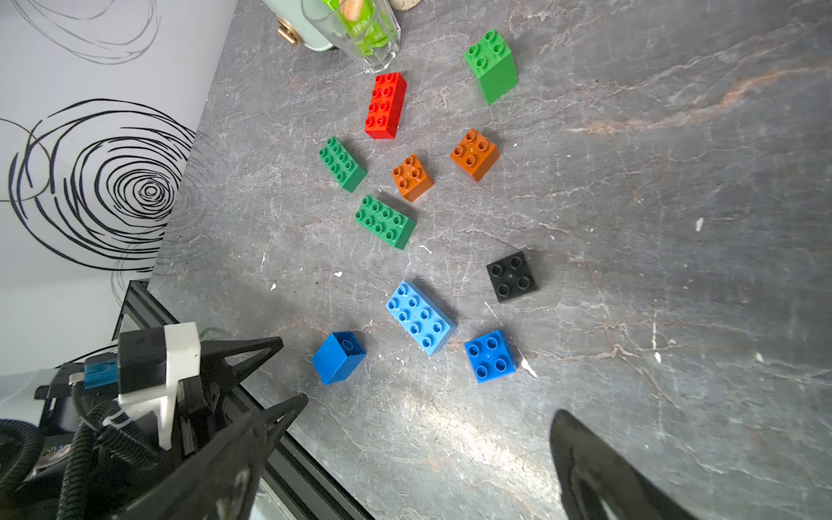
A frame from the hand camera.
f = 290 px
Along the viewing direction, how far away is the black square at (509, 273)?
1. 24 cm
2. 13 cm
1
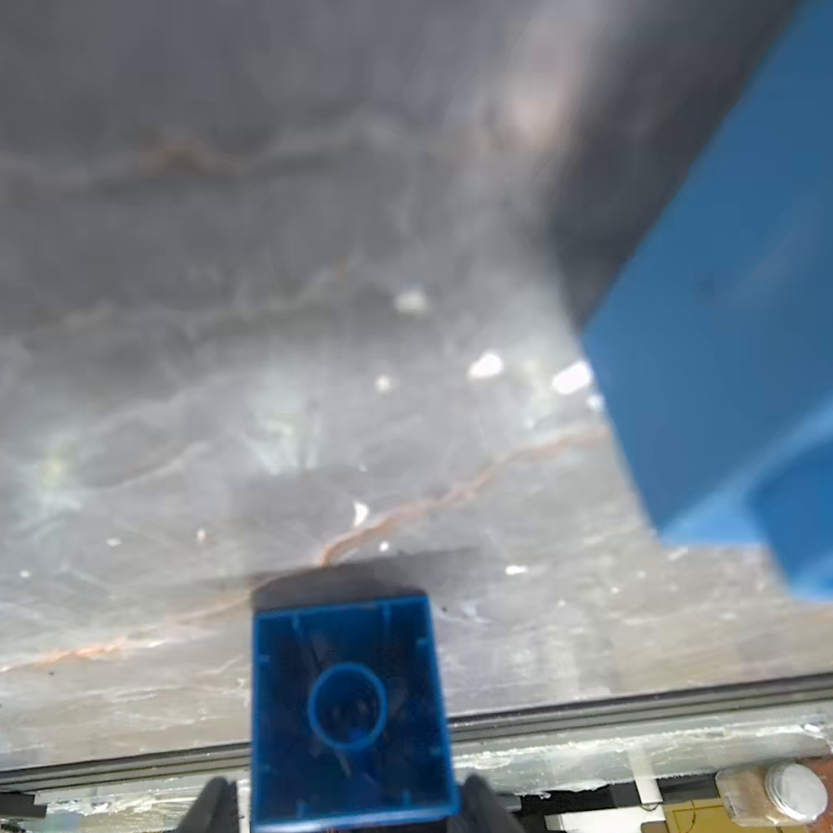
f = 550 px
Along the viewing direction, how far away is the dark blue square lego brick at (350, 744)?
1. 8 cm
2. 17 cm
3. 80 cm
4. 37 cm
1
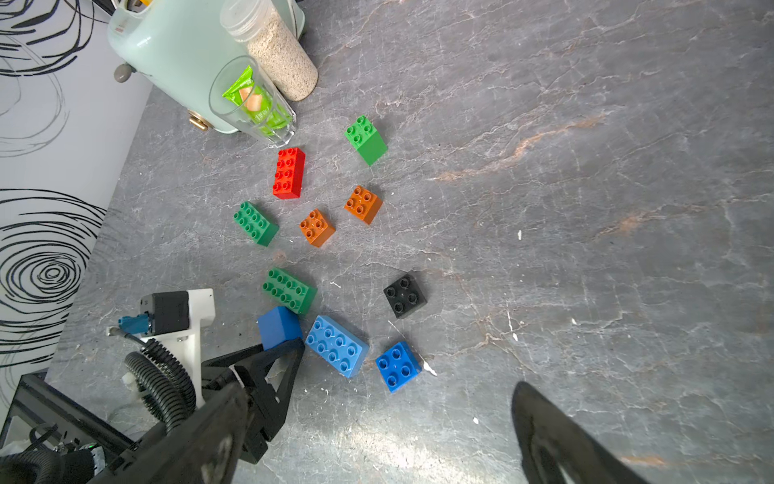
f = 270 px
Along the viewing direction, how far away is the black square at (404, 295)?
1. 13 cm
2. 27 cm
2
